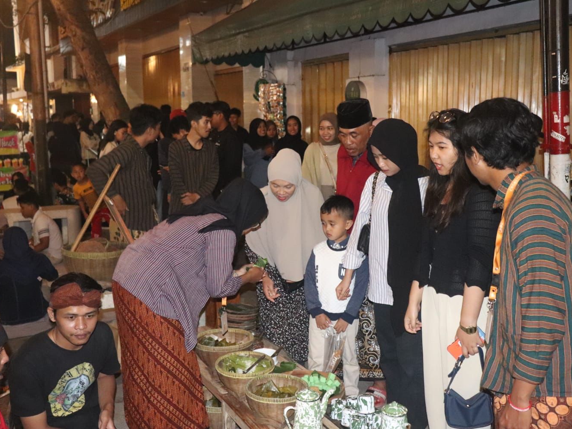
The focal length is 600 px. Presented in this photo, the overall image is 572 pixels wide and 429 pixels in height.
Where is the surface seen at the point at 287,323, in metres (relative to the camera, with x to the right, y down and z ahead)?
(0.01, 0.78, 4.31)

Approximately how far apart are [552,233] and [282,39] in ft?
18.2

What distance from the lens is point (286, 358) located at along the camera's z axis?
384cm

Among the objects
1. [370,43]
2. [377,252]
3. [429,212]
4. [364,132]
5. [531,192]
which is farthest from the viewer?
[370,43]

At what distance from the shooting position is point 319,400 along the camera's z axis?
2.46 meters

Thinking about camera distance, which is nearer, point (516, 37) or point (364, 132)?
point (364, 132)

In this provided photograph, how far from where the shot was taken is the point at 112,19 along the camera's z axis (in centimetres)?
1661

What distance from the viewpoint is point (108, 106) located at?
33.6 ft

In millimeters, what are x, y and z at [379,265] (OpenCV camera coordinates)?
(541, 295, 3433)

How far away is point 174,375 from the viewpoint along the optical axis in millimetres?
3043

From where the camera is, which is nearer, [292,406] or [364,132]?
[292,406]

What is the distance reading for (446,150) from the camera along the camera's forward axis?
2.69 meters

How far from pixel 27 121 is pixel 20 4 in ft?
15.5

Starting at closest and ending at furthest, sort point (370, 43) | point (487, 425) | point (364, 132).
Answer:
point (487, 425), point (364, 132), point (370, 43)

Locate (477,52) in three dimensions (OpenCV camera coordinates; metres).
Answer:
(1.98, -1.67, 6.13)

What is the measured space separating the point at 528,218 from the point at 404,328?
1466 mm

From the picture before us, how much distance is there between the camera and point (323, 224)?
3.84 metres

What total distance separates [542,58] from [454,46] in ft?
8.86

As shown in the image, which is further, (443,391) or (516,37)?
(516,37)

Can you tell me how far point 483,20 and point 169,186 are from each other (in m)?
3.54

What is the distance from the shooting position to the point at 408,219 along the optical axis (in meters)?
3.16

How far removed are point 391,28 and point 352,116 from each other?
3375 mm

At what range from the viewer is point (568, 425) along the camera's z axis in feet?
6.42
